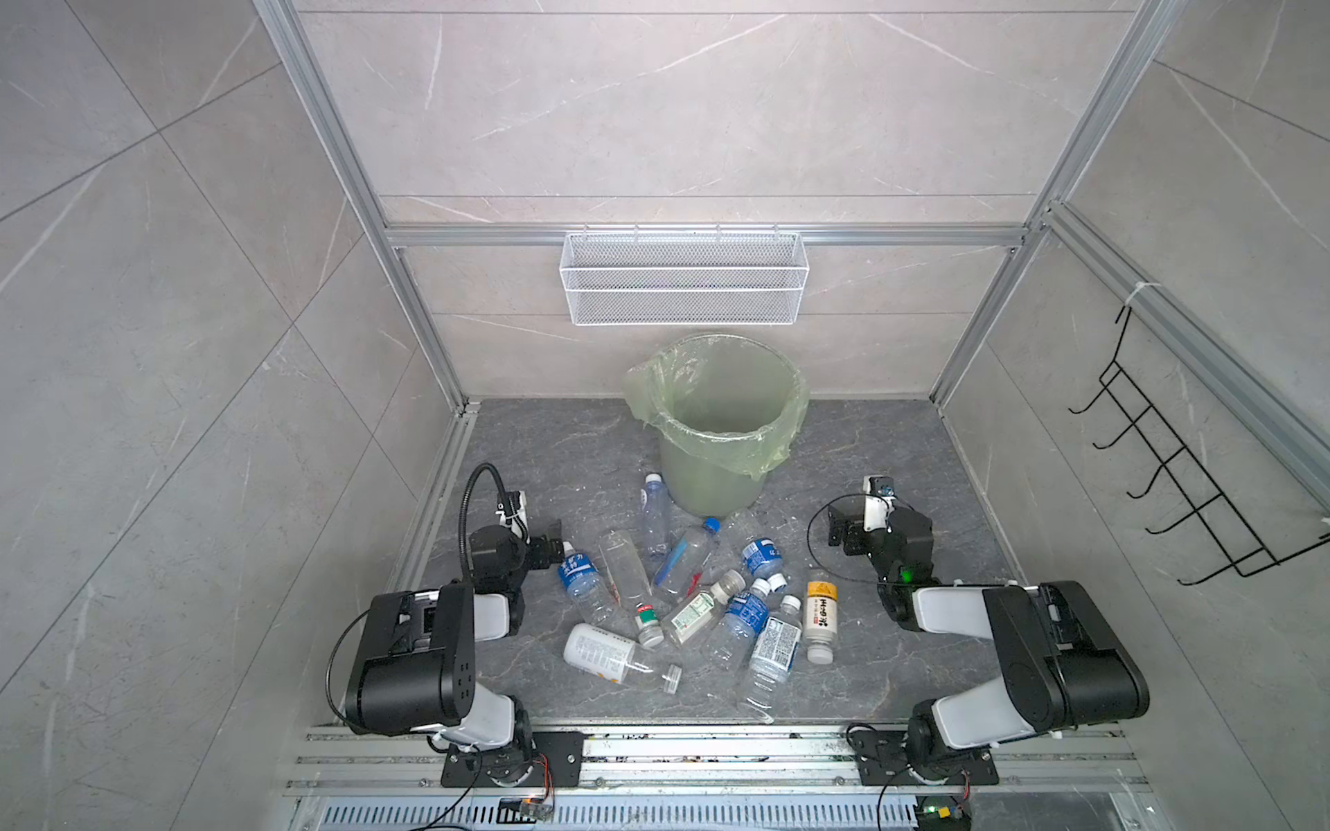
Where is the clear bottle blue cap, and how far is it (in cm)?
(689, 550), 95.7 cm
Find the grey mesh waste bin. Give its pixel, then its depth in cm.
(705, 486), 87.2 cm
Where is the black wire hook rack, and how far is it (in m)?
(1138, 413), 0.739 m
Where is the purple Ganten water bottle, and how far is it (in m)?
(655, 503), 1.028 m
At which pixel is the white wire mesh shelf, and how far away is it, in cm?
(679, 285), 95.3 cm
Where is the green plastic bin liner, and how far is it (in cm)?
(733, 398), 104.5 cm
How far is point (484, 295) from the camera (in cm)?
105.3
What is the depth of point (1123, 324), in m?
0.747
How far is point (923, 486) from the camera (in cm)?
107.3
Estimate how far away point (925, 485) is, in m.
1.078
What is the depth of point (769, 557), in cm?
90.2
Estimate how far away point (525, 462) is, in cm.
111.5
